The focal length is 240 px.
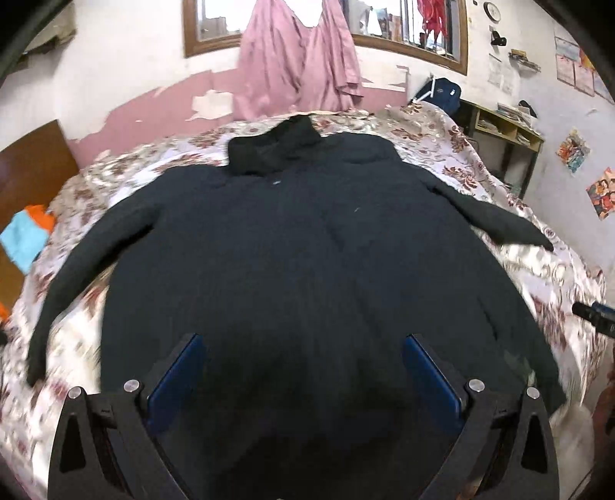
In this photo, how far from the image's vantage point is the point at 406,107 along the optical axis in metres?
0.97

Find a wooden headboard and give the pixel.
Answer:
(31, 169)

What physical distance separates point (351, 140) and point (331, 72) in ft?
2.78

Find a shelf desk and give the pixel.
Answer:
(507,131)

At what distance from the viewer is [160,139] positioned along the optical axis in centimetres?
88.6

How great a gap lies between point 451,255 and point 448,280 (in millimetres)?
46

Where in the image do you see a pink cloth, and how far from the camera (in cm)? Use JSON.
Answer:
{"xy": [292, 62], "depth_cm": 85.8}

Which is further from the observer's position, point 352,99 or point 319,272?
point 352,99

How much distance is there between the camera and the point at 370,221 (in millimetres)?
291

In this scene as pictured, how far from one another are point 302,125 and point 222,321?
18.80 inches

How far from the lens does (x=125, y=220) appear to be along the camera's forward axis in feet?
1.02

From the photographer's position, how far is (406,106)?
981 mm

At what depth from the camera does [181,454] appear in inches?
4.81

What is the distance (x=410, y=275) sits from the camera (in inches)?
8.58

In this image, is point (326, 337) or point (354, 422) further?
point (326, 337)

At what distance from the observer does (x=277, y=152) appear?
1.578 ft

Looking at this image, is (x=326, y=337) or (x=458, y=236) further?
(x=458, y=236)

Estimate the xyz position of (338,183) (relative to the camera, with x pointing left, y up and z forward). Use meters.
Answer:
(-0.059, 0.135, 0.368)

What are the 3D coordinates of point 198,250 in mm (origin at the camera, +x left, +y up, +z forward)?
(130, 20, 279)

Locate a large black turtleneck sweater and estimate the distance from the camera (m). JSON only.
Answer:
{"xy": [292, 246], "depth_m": 0.273}

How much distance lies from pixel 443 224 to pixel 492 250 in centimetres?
17.1
